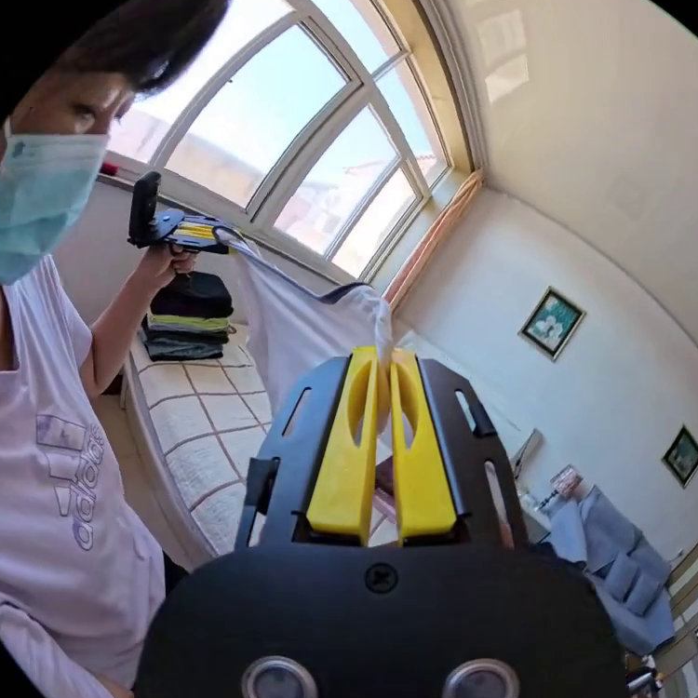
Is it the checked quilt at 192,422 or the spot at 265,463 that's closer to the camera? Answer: spot at 265,463
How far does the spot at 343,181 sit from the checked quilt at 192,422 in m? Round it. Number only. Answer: 1.8
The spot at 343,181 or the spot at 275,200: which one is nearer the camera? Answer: spot at 275,200
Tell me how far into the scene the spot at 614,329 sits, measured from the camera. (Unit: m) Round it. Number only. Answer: 1.6
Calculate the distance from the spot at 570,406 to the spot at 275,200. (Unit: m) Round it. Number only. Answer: 2.9
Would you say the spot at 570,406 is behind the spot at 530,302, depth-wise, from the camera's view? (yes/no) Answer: no
